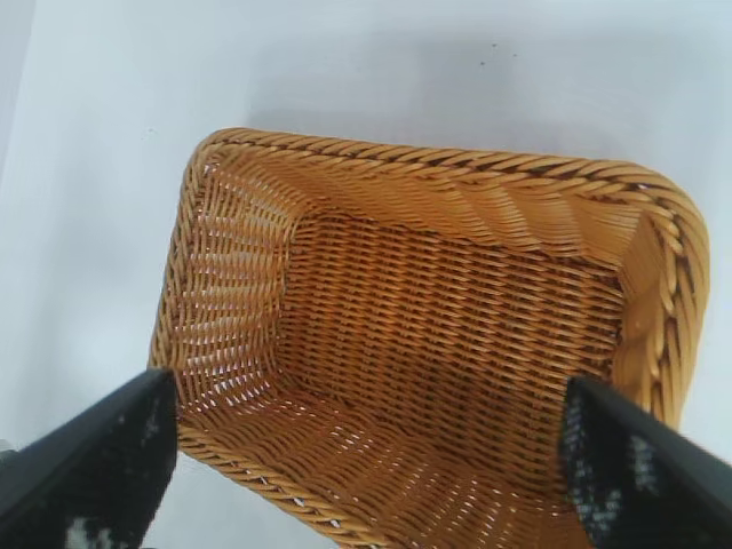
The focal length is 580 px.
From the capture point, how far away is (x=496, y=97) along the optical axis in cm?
33.9

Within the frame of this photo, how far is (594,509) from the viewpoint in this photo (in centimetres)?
10.7

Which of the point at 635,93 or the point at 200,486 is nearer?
the point at 635,93

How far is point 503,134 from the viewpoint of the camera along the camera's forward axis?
33.5cm

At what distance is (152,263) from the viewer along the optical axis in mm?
490

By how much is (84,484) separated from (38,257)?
0.581 metres

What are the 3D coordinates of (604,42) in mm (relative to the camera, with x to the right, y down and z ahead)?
(123, -115, 310)

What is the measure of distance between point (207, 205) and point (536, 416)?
21.4 centimetres

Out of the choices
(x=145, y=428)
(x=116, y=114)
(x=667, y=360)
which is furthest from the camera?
(x=116, y=114)

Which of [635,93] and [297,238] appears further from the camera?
[297,238]

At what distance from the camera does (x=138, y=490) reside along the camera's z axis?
0.338 ft

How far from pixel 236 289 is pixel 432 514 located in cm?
17.5

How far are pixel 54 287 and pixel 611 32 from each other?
0.519 metres

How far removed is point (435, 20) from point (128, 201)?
12.20 inches

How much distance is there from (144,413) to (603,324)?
9.72 inches

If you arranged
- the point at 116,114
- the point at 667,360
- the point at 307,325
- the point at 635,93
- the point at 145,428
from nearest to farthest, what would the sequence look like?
the point at 145,428 → the point at 667,360 → the point at 635,93 → the point at 307,325 → the point at 116,114

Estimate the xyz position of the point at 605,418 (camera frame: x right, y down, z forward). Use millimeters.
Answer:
(41, 27, 102)

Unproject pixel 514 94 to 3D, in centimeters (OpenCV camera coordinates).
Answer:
(8.2, -9.5, 33.4)

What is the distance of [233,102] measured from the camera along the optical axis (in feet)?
1.513

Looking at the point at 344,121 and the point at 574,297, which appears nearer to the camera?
the point at 574,297

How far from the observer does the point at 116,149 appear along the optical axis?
539mm

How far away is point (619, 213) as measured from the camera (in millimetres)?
236

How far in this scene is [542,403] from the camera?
0.304m
